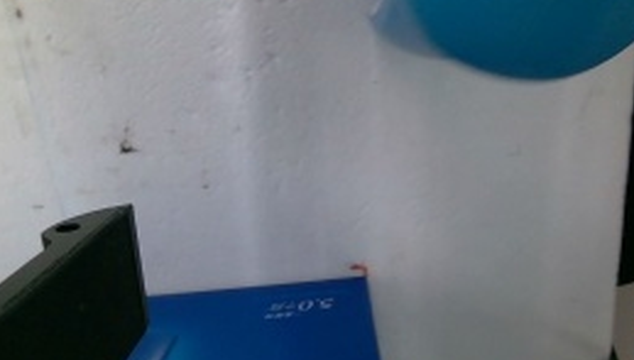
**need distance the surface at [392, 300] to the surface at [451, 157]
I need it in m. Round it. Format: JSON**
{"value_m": 0.09}

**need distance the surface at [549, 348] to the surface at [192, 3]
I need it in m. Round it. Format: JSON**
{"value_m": 0.27}

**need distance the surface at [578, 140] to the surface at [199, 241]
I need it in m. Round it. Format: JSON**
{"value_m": 0.21}

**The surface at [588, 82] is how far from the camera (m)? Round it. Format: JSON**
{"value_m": 0.26}

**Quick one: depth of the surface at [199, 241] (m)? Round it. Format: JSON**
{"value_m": 0.28}

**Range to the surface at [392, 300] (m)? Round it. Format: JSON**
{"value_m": 0.29}

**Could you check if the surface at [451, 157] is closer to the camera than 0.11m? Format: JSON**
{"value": false}

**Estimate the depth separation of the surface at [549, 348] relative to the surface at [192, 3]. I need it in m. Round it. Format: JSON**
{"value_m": 0.04}

